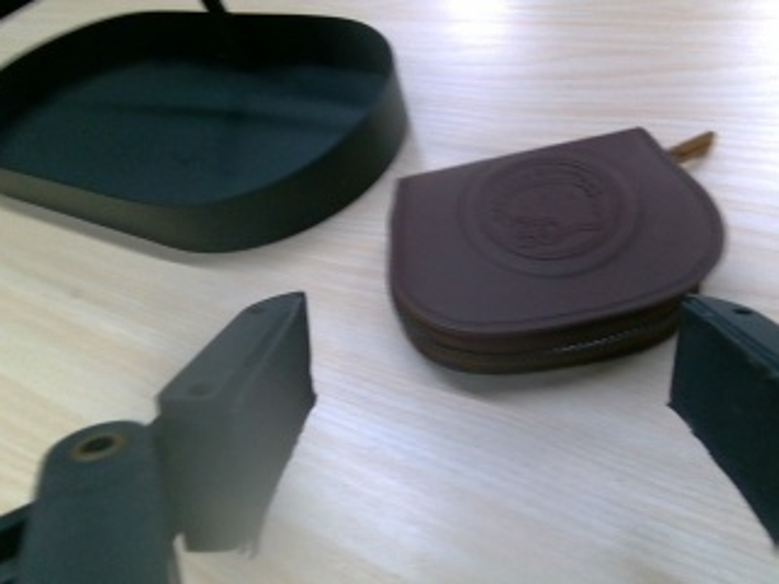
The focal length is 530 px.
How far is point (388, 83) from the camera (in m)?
0.237
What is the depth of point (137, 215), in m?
0.230
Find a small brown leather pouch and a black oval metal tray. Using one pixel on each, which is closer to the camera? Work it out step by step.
Small brown leather pouch: pixel (558, 239), depth ≈ 16.9 cm
Black oval metal tray: pixel (195, 127), depth ≈ 30.4 cm
Depths: 16.9 < 30.4
Answer: small brown leather pouch
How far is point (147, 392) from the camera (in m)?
0.194
